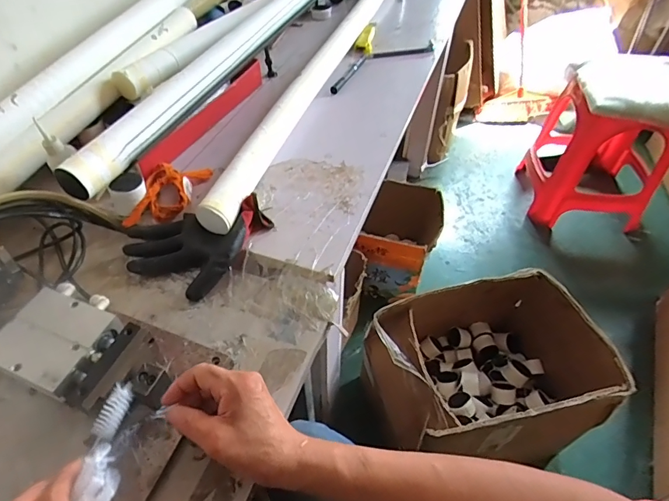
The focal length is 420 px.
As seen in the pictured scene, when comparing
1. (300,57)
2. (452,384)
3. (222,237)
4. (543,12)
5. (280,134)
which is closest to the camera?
(222,237)

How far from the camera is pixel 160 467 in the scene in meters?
0.388

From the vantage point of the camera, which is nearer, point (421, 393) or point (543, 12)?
point (421, 393)

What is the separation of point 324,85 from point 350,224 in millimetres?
379

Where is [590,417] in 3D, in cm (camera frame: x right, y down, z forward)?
(48.1, 31.8, 84.6)

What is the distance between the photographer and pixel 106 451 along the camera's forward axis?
1.102 ft

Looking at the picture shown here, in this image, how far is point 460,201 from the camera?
170.4 cm

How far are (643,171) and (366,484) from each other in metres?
1.734

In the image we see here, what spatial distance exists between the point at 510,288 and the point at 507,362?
18.2 centimetres

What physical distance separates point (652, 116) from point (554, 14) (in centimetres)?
113.6

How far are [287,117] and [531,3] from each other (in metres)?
1.976

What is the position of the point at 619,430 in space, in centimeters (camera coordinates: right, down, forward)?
(69.2, 44.2, 110.0)

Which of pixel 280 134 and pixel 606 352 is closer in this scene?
pixel 280 134

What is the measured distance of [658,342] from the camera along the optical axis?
1263 millimetres

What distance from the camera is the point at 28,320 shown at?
446 mm

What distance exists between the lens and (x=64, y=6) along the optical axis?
731 mm

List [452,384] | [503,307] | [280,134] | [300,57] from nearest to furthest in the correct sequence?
[280,134] → [300,57] → [452,384] → [503,307]

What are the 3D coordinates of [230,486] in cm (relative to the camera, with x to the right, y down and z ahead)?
(-9.8, 22.1, 38.8)

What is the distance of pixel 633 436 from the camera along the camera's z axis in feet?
3.680

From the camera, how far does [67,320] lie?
0.444 m

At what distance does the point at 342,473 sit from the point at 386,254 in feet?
2.894

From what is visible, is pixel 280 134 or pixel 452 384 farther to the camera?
pixel 452 384

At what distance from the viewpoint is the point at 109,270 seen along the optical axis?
0.565 m
